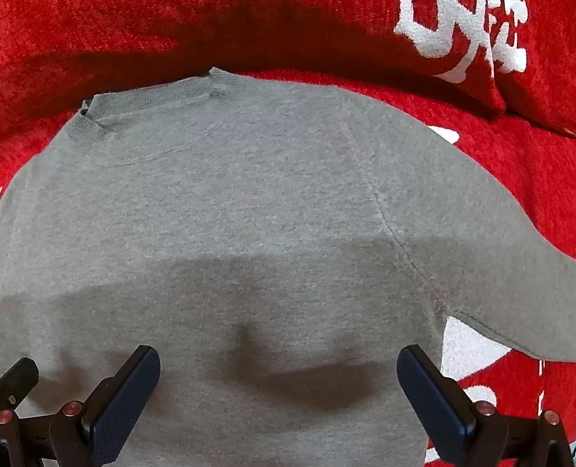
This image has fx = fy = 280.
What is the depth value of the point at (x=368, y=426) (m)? about 0.159 m
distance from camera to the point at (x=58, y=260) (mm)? about 191 mm
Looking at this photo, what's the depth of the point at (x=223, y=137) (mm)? about 218 mm
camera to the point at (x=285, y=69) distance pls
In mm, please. about 224 mm
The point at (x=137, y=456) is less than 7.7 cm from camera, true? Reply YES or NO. NO
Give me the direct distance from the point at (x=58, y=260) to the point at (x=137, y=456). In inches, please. about 7.2 in
